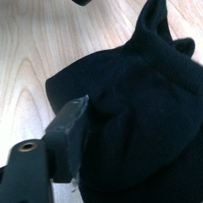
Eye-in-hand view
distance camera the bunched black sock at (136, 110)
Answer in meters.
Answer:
0.082 m
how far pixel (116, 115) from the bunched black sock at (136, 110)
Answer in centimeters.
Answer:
1.0 cm
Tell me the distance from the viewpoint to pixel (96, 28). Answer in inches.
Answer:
6.0 in
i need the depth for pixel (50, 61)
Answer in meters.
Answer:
0.148 m
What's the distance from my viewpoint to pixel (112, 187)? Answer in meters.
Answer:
0.076 m
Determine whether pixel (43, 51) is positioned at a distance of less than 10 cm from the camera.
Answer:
no
